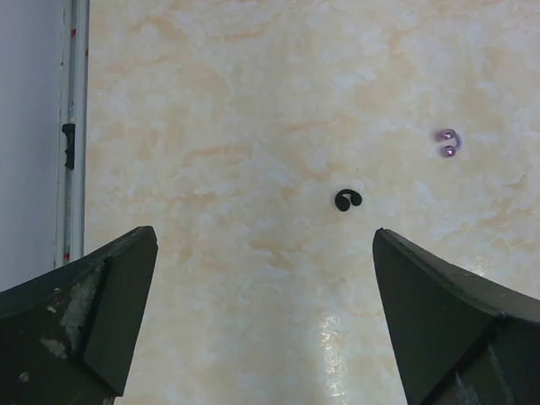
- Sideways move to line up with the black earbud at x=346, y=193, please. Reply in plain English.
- The left/right displacement of the black earbud at x=346, y=193 relative to the tool tip is 88 mm right.
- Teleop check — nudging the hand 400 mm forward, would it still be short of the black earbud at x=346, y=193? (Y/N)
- N
